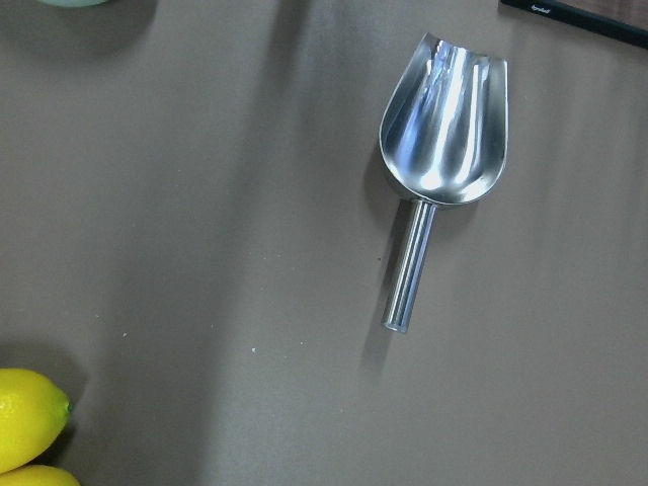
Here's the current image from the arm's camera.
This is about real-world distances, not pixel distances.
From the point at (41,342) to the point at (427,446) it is 31 cm.
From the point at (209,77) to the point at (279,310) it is 19 cm.
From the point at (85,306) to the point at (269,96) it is 21 cm.
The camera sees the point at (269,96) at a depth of 37 cm.
